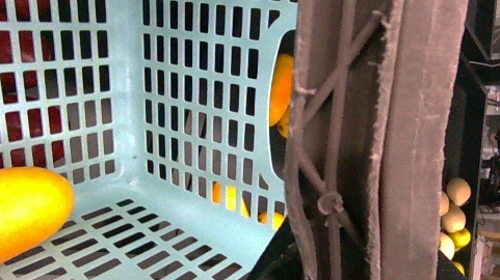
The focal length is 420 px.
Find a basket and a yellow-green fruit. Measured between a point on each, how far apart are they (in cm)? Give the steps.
Basket: pixel (138, 1), depth ≈ 34.3 cm
Yellow-green fruit: pixel (25, 203), depth ≈ 26.8 cm
Gap in the image plane ≈ 16.3 cm
Depth gap = 34.3 − 26.8 = 7.5 cm
Total distance = √(gap in the image plane² + depth gap²) = √(16.3² + 7.5²) = 17.9 cm
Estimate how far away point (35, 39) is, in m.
0.292
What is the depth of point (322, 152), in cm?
7.6
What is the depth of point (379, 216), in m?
0.074
